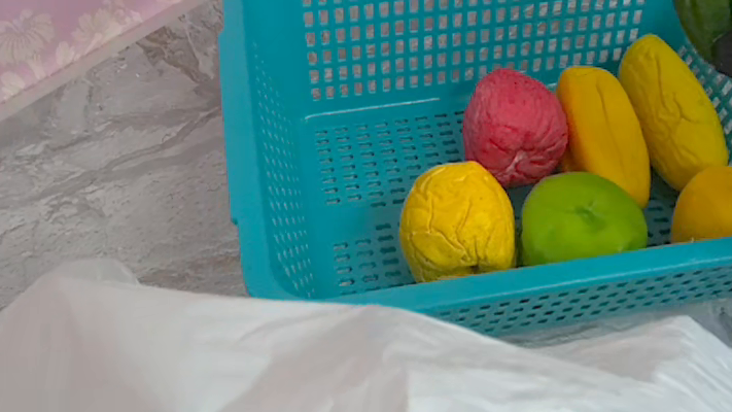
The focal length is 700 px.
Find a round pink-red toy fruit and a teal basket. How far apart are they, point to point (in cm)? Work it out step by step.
Round pink-red toy fruit: pixel (514, 123), depth: about 43.6 cm
Teal basket: pixel (362, 40), depth: about 48.8 cm
Offset across the image: about 11.3 cm
Depth offset = 48.8 - 43.6 = 5.2 cm
Distance = sqrt(offset across the image^2 + depth offset^2) = sqrt(11.3^2 + 5.2^2) = 12.4 cm
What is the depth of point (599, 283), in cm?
33.1
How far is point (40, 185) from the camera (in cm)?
49.3
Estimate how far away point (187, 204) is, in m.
0.481
